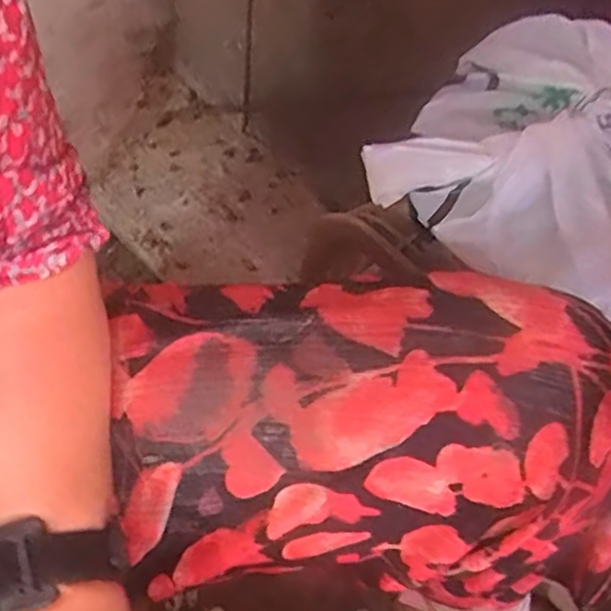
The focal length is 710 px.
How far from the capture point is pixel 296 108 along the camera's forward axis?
952 mm

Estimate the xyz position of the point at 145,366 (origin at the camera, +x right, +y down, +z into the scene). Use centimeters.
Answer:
(-6.8, 2.7, 29.9)

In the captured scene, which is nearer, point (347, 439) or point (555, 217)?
point (347, 439)

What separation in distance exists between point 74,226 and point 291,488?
14.0cm

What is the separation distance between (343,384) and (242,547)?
8.8 cm

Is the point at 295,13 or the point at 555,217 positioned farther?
the point at 295,13

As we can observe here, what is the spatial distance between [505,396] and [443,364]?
23 mm

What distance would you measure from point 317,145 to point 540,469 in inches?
29.89

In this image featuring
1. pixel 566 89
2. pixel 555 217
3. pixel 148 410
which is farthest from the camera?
pixel 566 89

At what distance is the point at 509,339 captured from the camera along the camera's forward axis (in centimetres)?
24.4

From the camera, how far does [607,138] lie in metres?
0.37

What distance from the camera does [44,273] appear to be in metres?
0.28

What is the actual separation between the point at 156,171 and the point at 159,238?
0.12 m

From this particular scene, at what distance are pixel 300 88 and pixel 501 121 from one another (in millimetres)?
557

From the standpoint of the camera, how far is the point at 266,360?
0.28 meters

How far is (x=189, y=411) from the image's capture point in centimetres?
28.3

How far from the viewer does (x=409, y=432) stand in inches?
9.78

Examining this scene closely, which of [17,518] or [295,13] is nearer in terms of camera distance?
[17,518]

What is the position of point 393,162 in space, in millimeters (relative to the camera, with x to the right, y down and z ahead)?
(42, -66, 359)

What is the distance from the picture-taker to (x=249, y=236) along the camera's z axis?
942mm

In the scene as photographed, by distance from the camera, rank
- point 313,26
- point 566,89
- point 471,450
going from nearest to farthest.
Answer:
point 471,450 < point 566,89 < point 313,26

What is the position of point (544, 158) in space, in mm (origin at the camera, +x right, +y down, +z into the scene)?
(116, -68, 366)

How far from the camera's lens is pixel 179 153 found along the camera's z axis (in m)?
1.02
